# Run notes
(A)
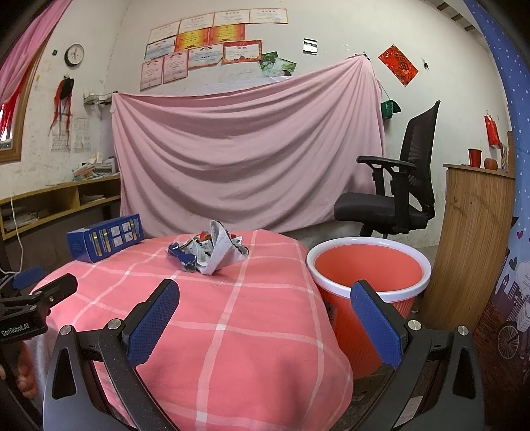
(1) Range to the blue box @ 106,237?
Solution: 14.6 in
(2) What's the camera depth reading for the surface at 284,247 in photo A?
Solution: 17.5 in
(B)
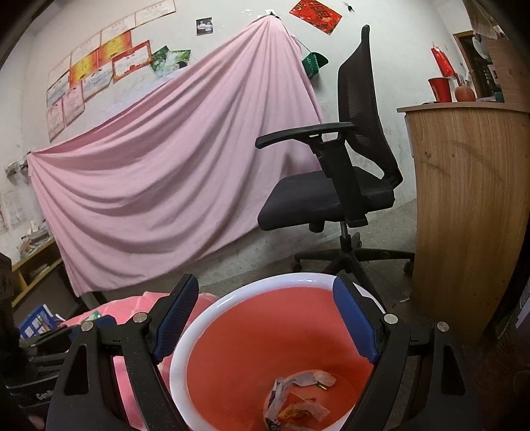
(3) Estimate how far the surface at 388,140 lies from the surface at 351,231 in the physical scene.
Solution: 27.6 in
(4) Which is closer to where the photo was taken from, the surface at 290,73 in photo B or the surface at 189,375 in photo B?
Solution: the surface at 189,375 in photo B
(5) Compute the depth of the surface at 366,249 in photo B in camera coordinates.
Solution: 30.9 in
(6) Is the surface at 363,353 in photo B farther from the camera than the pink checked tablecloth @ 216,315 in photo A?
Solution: no
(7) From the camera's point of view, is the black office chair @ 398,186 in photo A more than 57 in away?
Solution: no
